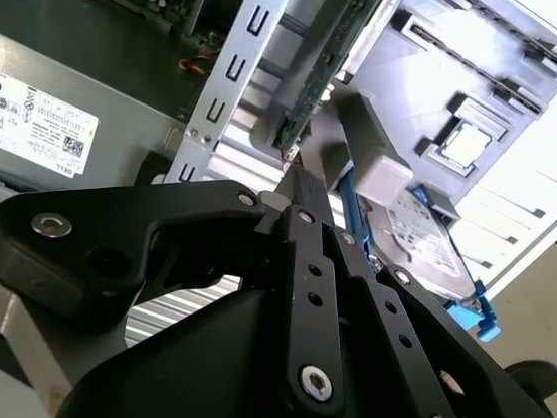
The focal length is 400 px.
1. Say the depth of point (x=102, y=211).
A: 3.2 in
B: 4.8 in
A: 3.2 in
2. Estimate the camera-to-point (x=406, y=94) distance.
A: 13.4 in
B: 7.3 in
A: 13.4 in
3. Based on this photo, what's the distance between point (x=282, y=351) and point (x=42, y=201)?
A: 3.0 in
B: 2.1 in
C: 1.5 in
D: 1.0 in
B: 2.1 in
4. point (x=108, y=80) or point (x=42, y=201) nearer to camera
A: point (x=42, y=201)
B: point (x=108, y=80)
A: point (x=42, y=201)
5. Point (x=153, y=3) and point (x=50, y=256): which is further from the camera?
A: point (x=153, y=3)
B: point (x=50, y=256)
A: point (x=153, y=3)
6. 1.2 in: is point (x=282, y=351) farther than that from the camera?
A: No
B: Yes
B: Yes
